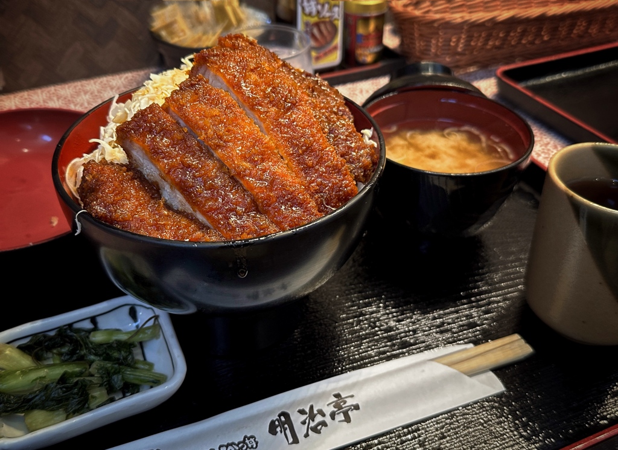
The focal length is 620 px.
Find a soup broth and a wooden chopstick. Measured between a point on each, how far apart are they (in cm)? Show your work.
Soup broth: at (445, 148), depth ≈ 38.3 cm
Wooden chopstick: at (487, 354), depth ≈ 29.9 cm
Difference across the image ≈ 11.0 cm
Depth difference = 38.3 - 29.9 = 8.4 cm
Total distance = √(difference across the image² + depth difference²) = √(11.0² + 8.4²) = 13.8 cm
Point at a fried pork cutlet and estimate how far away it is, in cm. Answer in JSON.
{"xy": [281, 118], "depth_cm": 28.8}
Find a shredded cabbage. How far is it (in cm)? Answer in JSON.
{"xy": [125, 114], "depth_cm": 32.3}
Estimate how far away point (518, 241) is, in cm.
36.8
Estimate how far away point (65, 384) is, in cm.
27.6
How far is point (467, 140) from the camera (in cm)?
38.3
